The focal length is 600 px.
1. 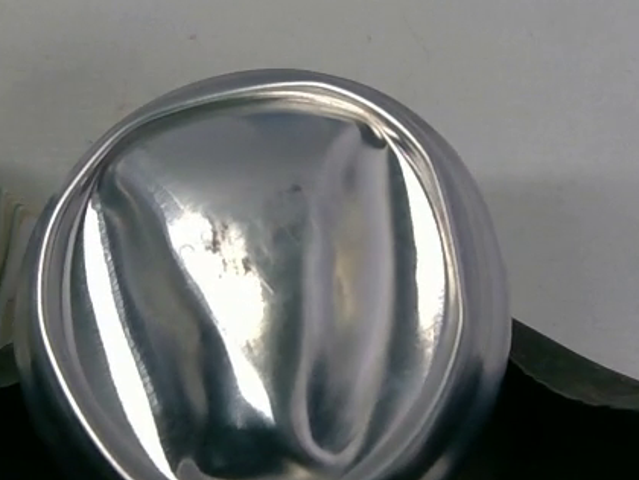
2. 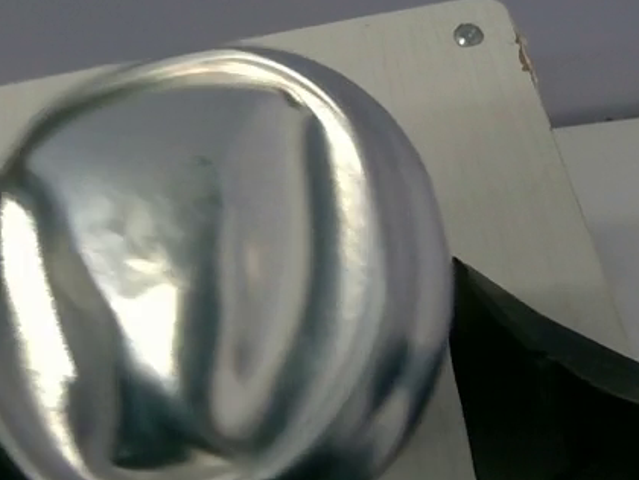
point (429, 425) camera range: 190 mm
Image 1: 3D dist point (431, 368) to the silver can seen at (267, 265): 26 mm
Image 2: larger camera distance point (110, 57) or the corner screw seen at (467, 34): Point (110, 57)
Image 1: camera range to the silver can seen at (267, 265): 84 mm
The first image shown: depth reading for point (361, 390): 78 mm
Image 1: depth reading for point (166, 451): 76 mm
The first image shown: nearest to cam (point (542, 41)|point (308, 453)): Point (308, 453)
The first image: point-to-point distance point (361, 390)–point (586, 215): 174 mm
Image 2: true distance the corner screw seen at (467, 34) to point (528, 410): 191 mm
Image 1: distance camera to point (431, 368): 80 mm
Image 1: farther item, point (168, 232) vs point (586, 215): Point (586, 215)
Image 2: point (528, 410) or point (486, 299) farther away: Point (486, 299)
